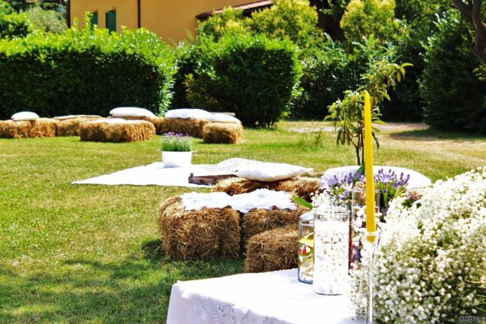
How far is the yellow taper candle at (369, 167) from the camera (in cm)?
148.4
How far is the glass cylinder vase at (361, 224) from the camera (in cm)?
205.9
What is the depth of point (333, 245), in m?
1.972
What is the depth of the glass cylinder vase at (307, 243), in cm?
217.0
